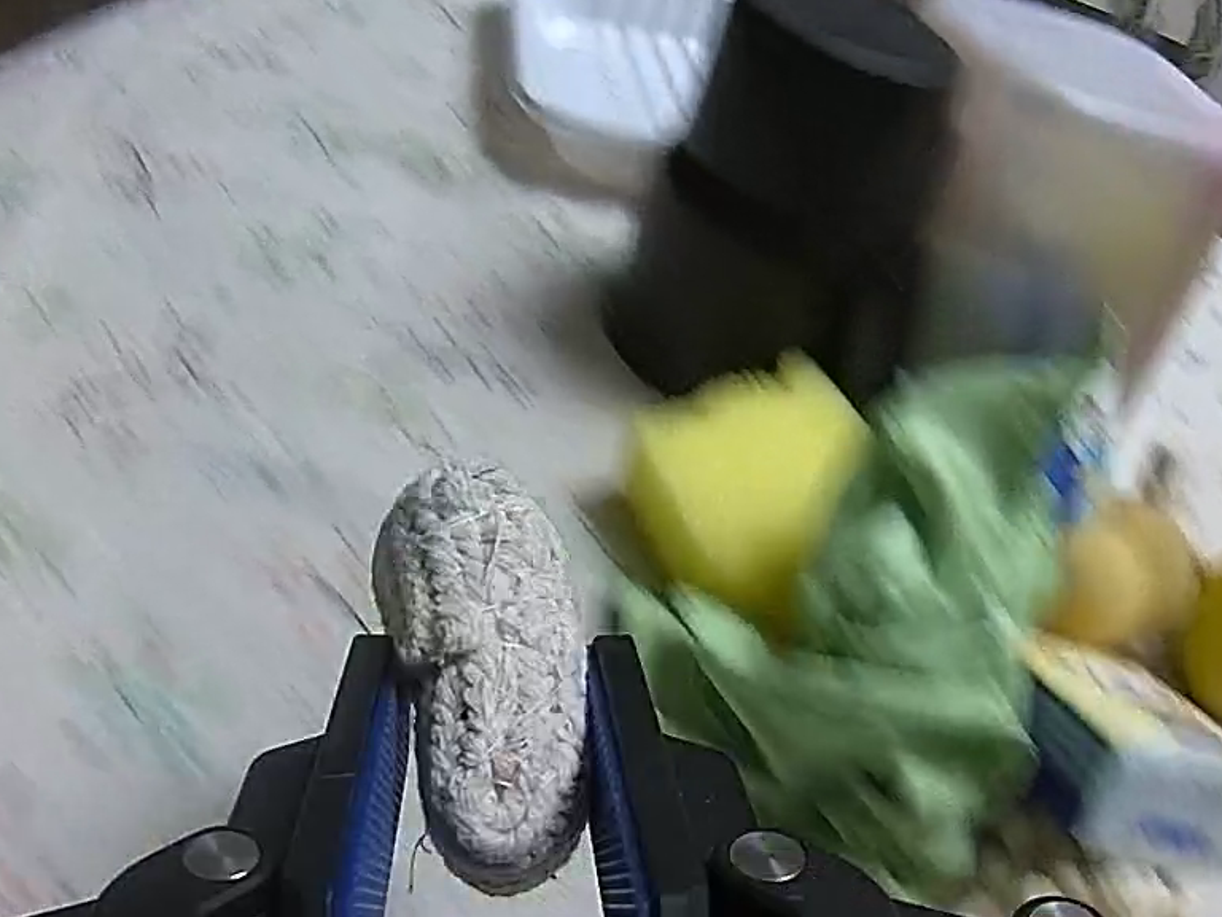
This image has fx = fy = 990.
Prompt: If an outpainting tool extended the scene outward past the cream loop scrubber, away from the yellow sponge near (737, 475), which border would grow, right or left?
Response: left

Prompt: Would someone be mistaken to describe the black canister as smaller than the cream loop scrubber?
Response: yes

Prompt: If the robot grabbed the black canister when it meant to grab the cream loop scrubber, did it err to the right or left?
Response: right

Prompt: Along a one-metre shelf, which could you line up more of, end to end: the black canister or the cream loop scrubber?
Response: the cream loop scrubber

Prompt: If you slide a sheet of paper down over the printed photo from its top edge, which of the cream loop scrubber or the black canister gets hidden first?
Response: the black canister

Prompt: Trimming the image from the top edge downward, which of the cream loop scrubber or the black canister stays visible longer?
Response: the cream loop scrubber

